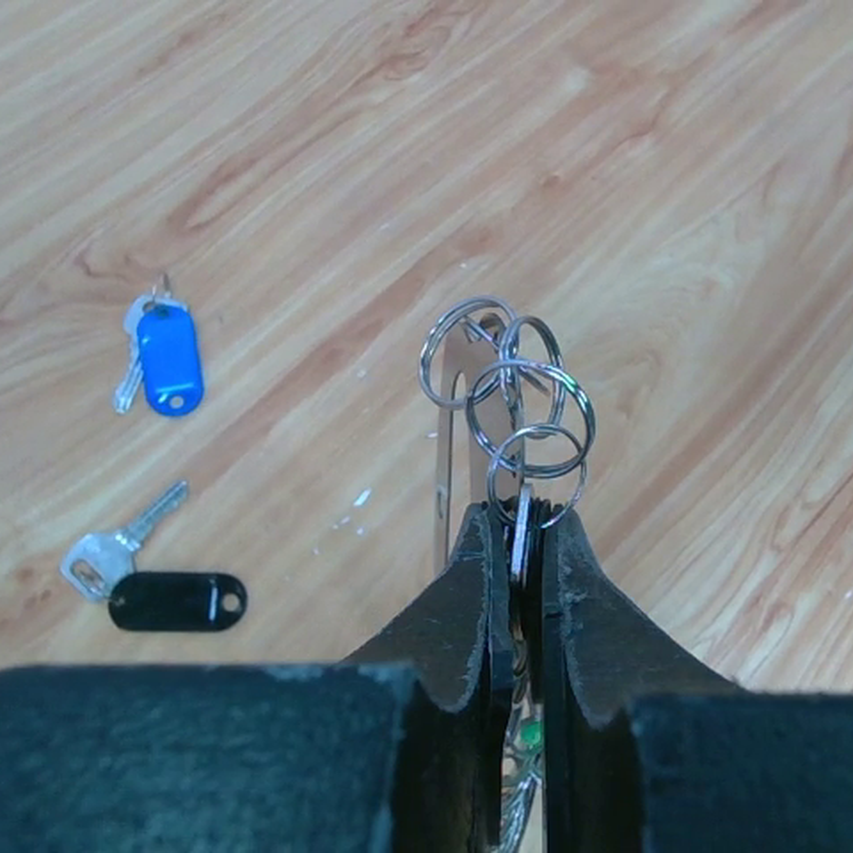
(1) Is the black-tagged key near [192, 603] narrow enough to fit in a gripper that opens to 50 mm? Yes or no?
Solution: yes
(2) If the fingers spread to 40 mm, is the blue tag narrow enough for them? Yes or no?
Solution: yes
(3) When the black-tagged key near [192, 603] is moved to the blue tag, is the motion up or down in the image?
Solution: up
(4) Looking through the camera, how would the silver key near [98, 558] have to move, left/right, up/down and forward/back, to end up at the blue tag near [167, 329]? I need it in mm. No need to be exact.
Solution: right 12 mm; up 90 mm; forward 30 mm
